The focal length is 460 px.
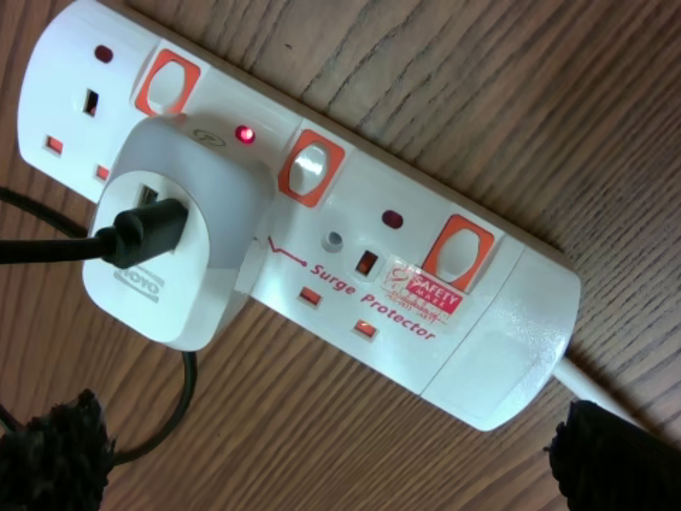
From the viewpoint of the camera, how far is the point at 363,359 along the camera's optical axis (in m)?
0.164

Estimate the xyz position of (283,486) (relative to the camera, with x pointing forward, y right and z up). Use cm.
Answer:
(23.4, -2.9, -11.8)

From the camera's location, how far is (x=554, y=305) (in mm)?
142

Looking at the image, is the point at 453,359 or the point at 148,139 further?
the point at 453,359

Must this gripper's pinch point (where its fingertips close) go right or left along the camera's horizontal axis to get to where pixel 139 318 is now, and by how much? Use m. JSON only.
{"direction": "left", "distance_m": 0.060}

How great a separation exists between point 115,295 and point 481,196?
0.402 feet

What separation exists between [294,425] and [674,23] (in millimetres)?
207

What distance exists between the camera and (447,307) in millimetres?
148

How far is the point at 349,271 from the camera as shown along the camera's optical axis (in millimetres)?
153

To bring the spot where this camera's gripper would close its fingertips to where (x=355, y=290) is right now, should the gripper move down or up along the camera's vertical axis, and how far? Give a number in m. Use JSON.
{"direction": "up", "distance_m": 0.023}

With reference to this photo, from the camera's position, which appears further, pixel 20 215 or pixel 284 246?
pixel 20 215

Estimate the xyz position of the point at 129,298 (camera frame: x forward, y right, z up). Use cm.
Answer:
(13.5, -6.2, -1.3)

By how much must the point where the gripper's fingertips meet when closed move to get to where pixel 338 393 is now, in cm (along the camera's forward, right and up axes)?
(11.0, -0.1, -2.7)

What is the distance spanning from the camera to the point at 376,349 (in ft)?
0.527

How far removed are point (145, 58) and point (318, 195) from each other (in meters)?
0.072

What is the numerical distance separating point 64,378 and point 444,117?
233mm

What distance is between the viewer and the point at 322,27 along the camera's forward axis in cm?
15.3

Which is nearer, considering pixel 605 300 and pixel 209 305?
pixel 209 305

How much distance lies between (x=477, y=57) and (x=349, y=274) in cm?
8.0

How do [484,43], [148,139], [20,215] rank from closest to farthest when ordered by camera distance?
1. [148,139]
2. [484,43]
3. [20,215]

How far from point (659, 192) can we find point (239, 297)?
5.46 inches

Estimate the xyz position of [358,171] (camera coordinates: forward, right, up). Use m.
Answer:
(0.145, 0.006, 0.027)

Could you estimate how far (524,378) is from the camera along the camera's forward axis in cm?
15.0

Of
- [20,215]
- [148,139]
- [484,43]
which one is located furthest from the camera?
[20,215]

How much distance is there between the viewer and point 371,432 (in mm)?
208

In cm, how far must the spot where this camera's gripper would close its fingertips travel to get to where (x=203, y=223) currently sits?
6.1

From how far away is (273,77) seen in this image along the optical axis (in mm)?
163
